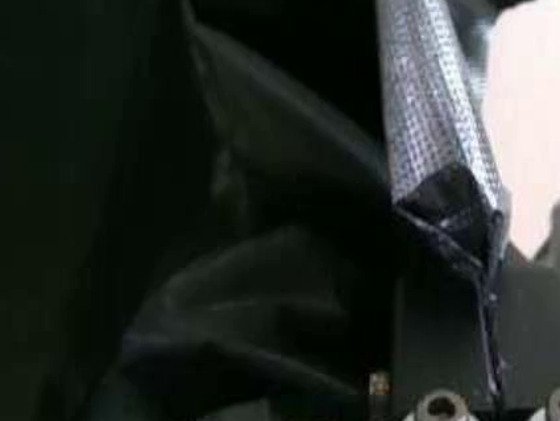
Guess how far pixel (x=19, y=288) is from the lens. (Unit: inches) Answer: 15.0 in.
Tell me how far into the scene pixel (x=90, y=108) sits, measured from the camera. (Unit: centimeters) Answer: 36.9 cm.
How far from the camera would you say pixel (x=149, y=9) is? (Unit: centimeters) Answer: 36.9 cm.
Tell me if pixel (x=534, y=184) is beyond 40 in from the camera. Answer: No.
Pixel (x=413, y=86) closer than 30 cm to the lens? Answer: Yes.
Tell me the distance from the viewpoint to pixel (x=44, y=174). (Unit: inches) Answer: 14.5 in.
